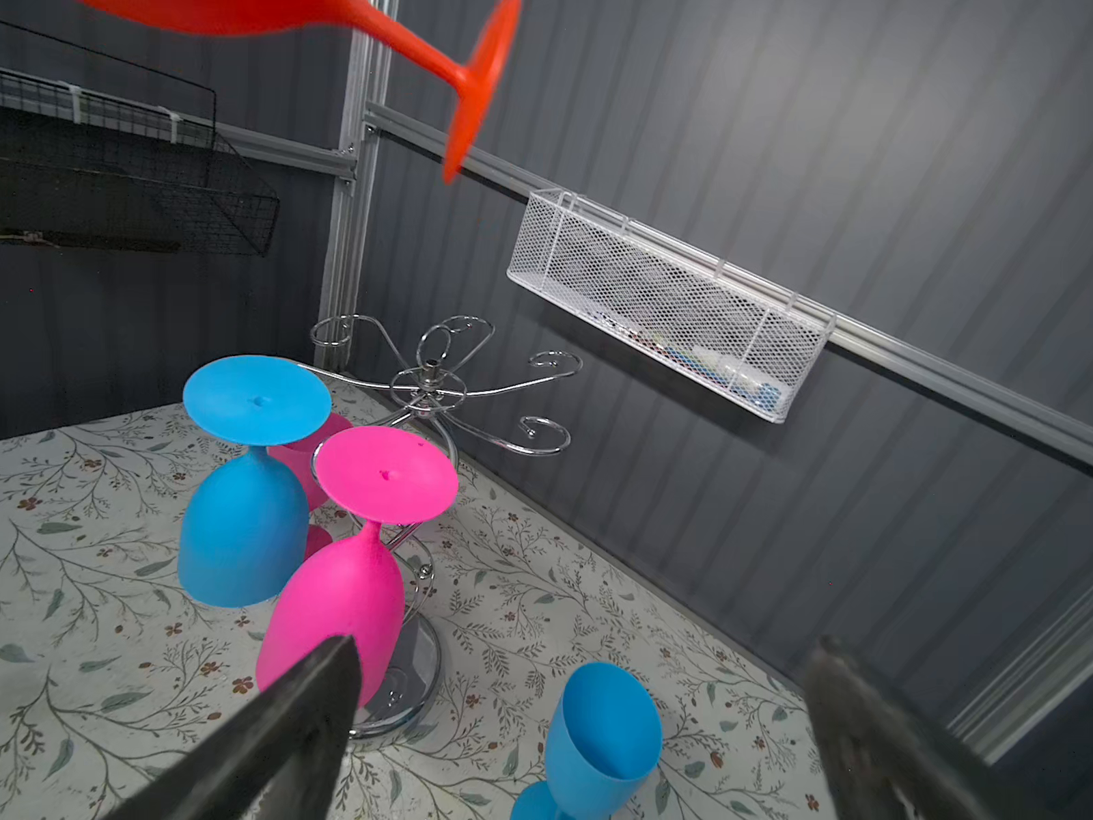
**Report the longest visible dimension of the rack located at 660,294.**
37.9 cm.

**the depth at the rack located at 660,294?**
53.8 cm.

